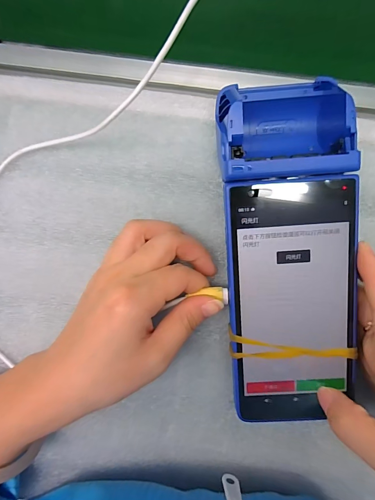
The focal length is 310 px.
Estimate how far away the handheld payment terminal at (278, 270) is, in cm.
20.9
